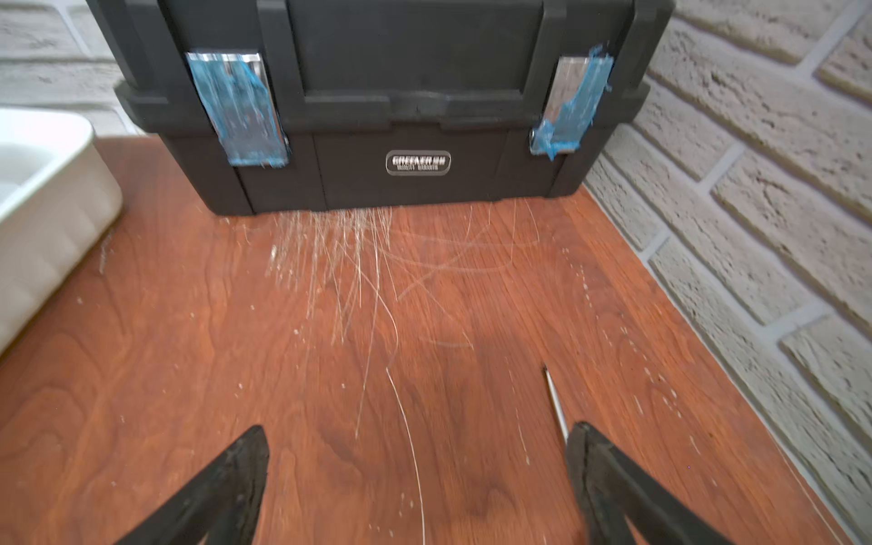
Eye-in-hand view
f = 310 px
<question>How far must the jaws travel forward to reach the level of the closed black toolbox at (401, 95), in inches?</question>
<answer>About 7.4 inches.</answer>
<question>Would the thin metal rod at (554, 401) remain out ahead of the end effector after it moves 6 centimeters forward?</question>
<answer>Yes</answer>
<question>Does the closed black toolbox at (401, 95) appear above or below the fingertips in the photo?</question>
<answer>The closed black toolbox at (401, 95) appears above the fingertips in the photo.</answer>
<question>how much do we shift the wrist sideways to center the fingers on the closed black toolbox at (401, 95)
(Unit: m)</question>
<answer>0.016 meters left, more or less.</answer>
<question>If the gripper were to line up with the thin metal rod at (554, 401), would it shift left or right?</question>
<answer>Right, no doubt.</answer>
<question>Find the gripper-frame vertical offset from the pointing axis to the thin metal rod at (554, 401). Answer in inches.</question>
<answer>You'd move 3.2 inches down.</answer>
